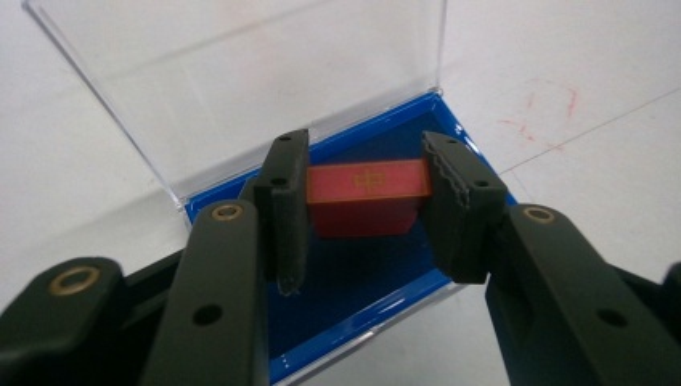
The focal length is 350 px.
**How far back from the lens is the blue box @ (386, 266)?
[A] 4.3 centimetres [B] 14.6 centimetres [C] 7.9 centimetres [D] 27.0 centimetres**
[B] 14.6 centimetres

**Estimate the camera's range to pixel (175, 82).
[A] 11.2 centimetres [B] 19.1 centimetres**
[B] 19.1 centimetres

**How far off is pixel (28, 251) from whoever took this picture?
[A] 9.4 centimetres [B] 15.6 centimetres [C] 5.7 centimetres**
[B] 15.6 centimetres

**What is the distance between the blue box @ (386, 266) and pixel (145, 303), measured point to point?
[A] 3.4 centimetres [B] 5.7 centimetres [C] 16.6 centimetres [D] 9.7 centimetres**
[D] 9.7 centimetres

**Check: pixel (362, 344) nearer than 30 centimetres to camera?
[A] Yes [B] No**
[A] Yes

